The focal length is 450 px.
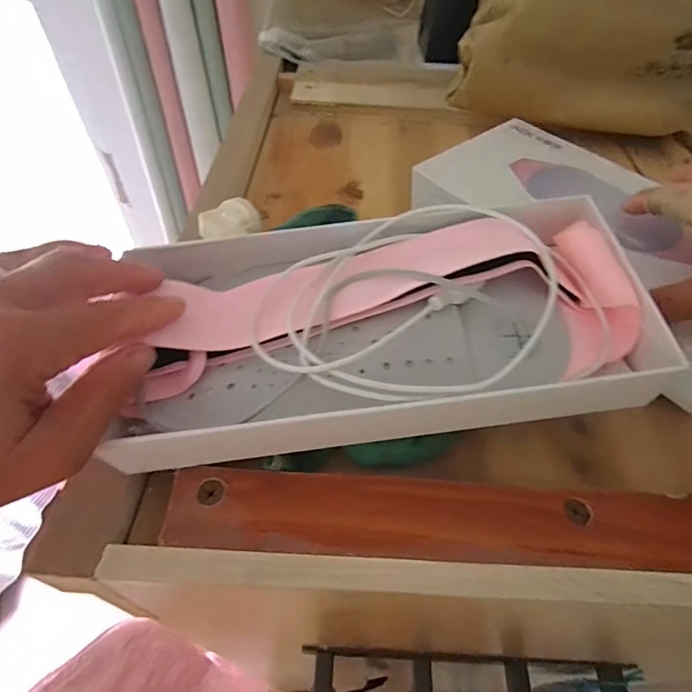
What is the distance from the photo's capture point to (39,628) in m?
1.76

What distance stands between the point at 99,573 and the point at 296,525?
0.293 feet

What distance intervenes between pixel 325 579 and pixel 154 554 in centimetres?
8.0

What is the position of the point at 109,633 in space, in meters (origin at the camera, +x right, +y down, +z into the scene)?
(-0.530, 0.645, 0.991)

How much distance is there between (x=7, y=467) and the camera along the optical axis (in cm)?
16.2

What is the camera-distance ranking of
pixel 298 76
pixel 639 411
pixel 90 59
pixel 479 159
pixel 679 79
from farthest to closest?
pixel 90 59 → pixel 298 76 → pixel 679 79 → pixel 479 159 → pixel 639 411

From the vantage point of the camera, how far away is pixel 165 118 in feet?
3.46

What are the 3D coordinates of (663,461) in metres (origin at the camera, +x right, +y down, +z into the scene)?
(0.196, 0.071, 0.269)

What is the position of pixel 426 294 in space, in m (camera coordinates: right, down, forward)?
(0.041, -0.026, 0.230)

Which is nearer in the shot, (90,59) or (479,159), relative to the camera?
(479,159)

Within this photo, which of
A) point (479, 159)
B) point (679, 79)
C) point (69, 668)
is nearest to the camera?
point (479, 159)

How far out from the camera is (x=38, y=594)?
5.870 ft

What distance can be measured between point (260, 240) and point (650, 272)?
254 millimetres

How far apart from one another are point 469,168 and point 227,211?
201mm

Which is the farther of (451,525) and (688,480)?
(688,480)

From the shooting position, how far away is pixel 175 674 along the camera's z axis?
1193 millimetres

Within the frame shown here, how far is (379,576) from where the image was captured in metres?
0.20

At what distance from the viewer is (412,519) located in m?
0.22

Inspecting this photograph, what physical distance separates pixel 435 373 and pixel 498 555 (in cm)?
9.2

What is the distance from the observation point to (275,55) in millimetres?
606

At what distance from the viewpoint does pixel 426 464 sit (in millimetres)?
258

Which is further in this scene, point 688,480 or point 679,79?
point 679,79

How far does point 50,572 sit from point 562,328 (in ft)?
0.91
